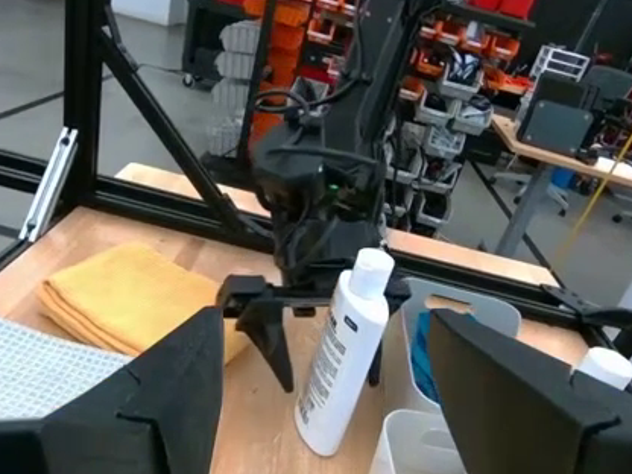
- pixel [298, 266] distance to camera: 41.6 cm.
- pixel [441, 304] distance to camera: 56.8 cm.
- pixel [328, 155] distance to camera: 41.4 cm.
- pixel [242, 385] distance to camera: 45.8 cm.
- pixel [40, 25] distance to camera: 483.1 cm.
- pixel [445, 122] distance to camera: 218.8 cm.
